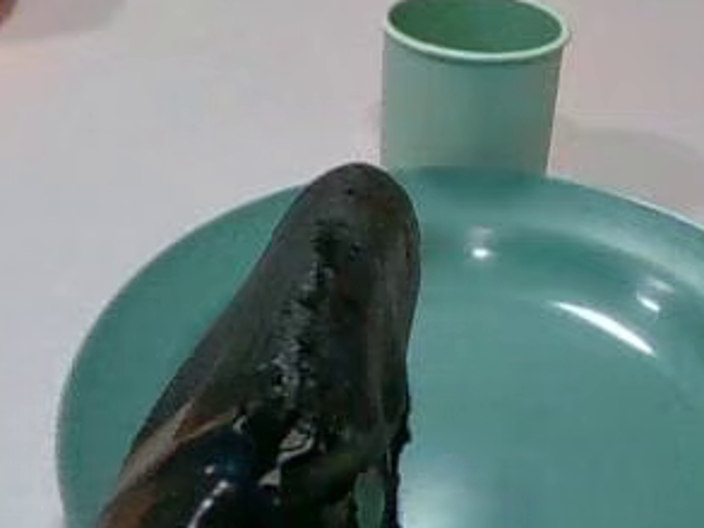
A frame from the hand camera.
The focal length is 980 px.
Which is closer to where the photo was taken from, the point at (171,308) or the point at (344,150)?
the point at (171,308)
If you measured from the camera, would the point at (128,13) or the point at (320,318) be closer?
the point at (320,318)
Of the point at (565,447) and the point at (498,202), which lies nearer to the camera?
the point at (565,447)
